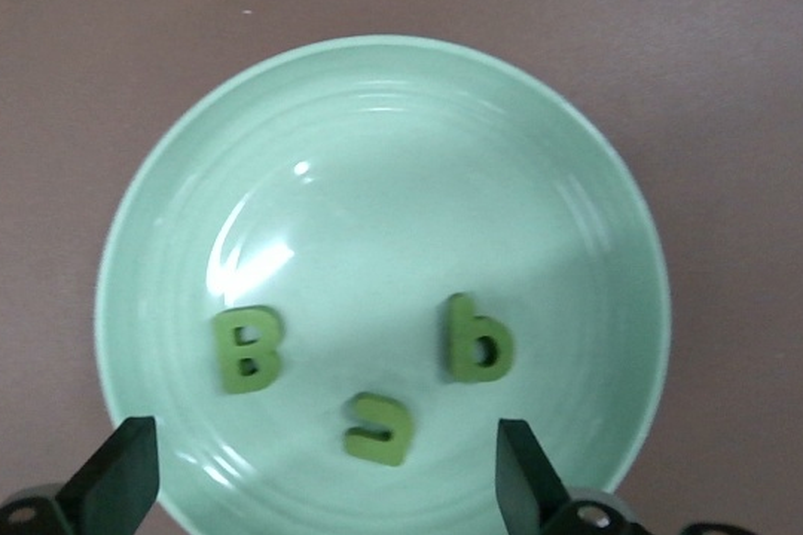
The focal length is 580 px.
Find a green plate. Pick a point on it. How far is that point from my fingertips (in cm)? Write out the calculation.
Where the fingertips would meet: pixel (326, 451), depth ≈ 16.4 cm
Green plate: pixel (360, 182), depth ≈ 22.1 cm
Ahead = object depth − fingertip depth = 22.1 − 16.4 = 5.7 cm
Right of the fingertips ≈ 0.9 cm
Down from the fingertips ≈ -8.2 cm
Total distance = √(ahead² + right² + down²) = √(5.7² + 0.9² + (-8.2)²) = 10.0 cm
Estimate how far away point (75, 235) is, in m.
0.224
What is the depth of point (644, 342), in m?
0.203
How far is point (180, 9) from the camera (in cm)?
22.3
